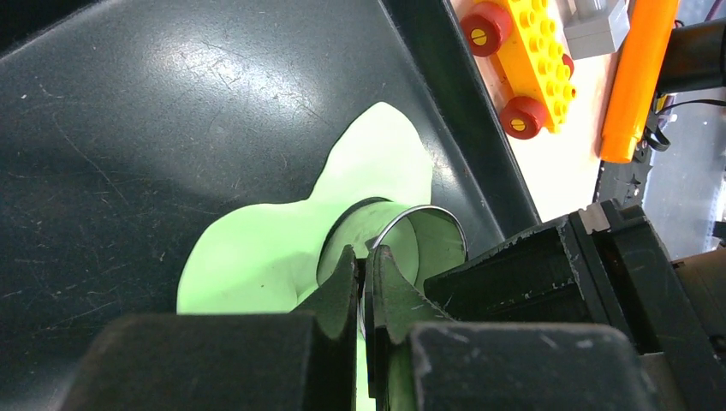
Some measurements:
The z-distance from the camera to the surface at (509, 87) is 25 centimeters.
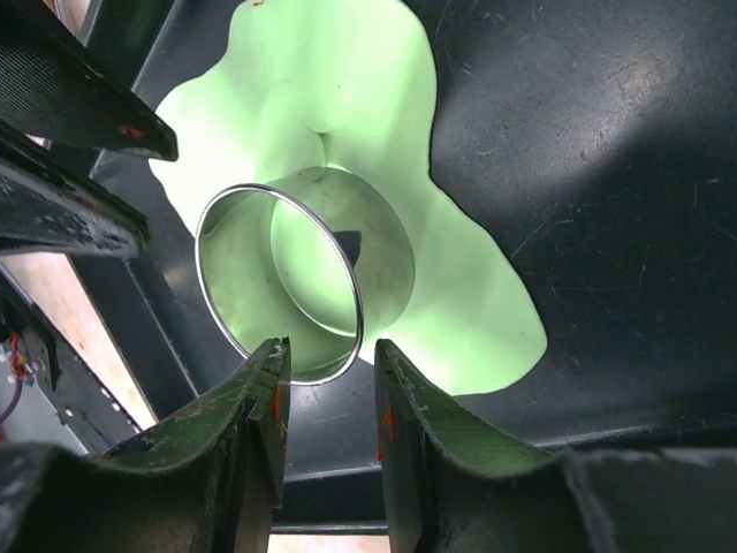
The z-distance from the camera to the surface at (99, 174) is 29 centimeters.
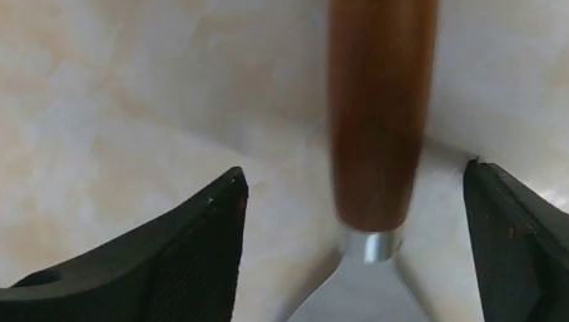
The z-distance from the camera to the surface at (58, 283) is 8 centimeters.
